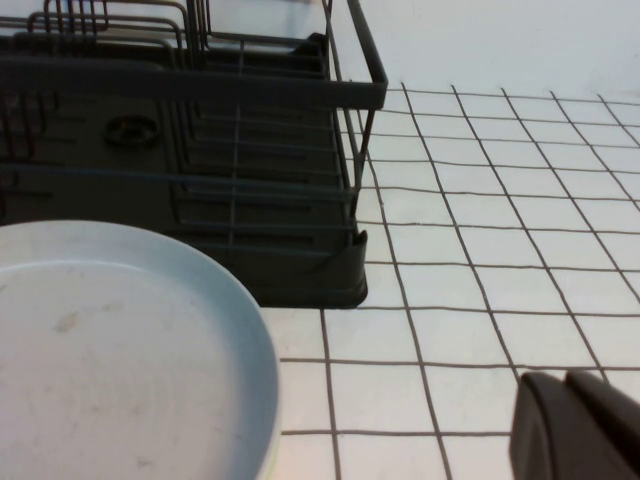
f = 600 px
the spot at pixel column 82, row 334 depth from viewpoint ... 11.6 in.
the spot at pixel column 491, row 458 or the spot at pixel column 87, row 56 in front ... The spot at pixel column 491, row 458.
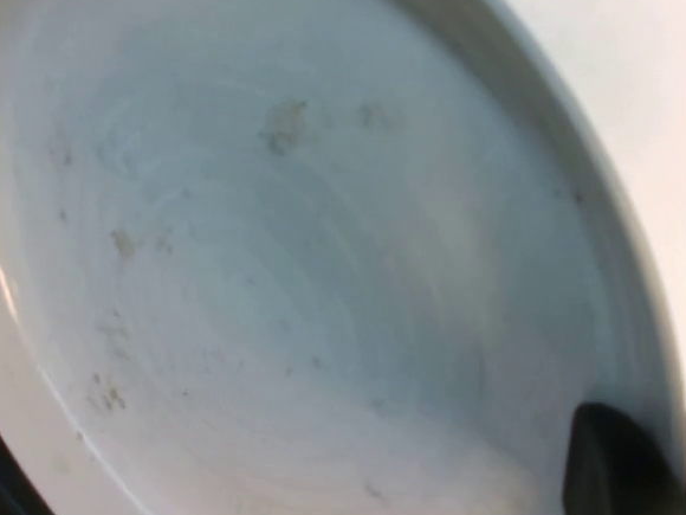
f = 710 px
the spot at pixel column 680, row 450 depth from viewpoint ... 3.9 in.
the spot at pixel column 657, row 510 or the spot at pixel column 595, row 407 in front ... The spot at pixel column 657, row 510.
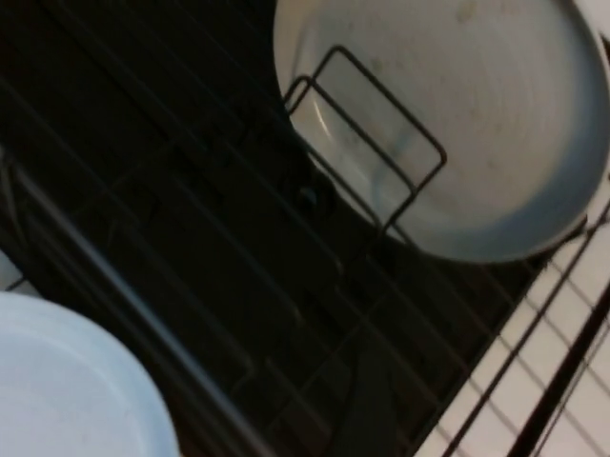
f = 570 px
the spot at pixel column 309, row 438 depth from viewpoint ... 14.4 in.
the spot at pixel column 272, row 84 or the spot at pixel column 216, row 439 in front ... The spot at pixel column 216, row 439.
